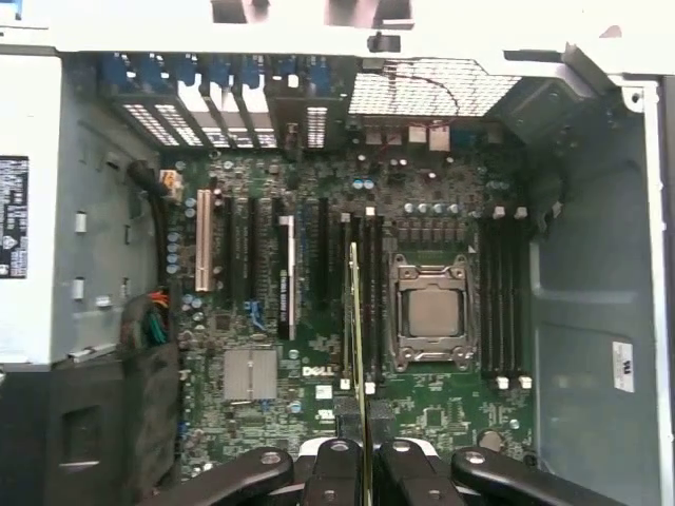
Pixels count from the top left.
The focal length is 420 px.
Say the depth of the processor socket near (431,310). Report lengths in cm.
36 centimeters, roughly.
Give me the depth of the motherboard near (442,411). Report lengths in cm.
Approximately 37 centimeters.
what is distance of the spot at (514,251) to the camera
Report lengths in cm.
Maybe 38 centimeters.
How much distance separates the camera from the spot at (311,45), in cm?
22 centimeters from the camera.
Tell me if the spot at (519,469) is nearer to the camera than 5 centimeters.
Nope
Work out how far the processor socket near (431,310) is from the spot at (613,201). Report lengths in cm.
I'd say 16 centimeters.
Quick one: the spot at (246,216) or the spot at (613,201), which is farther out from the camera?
My answer is the spot at (246,216).
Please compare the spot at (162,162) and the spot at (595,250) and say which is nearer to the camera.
The spot at (595,250) is closest.
